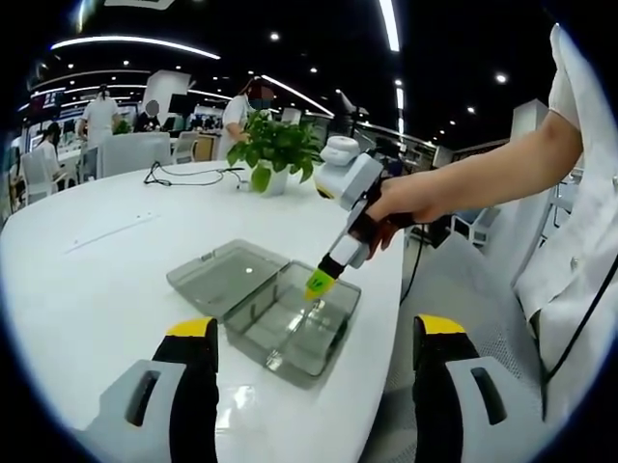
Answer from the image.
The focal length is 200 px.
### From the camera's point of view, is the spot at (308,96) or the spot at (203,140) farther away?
the spot at (308,96)

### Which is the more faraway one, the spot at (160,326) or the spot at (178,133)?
the spot at (178,133)

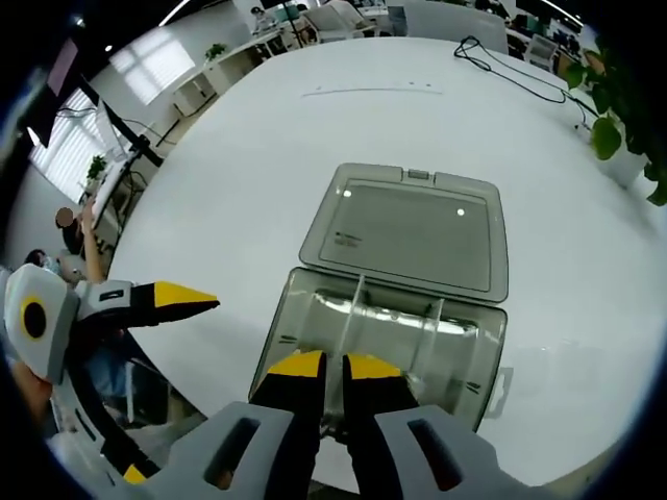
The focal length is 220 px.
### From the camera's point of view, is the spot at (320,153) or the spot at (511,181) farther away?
the spot at (320,153)

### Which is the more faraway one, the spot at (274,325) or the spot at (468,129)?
the spot at (468,129)

